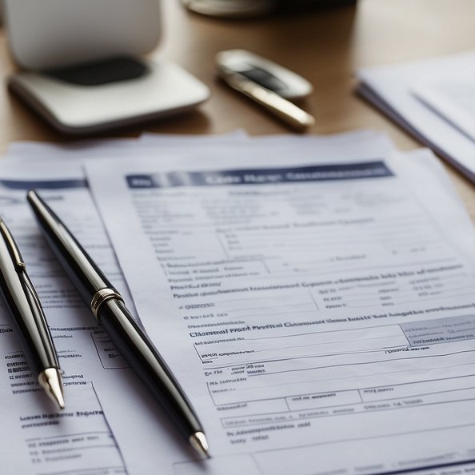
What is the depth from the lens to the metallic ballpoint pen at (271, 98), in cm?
71.7
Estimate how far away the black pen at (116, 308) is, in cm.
42.6
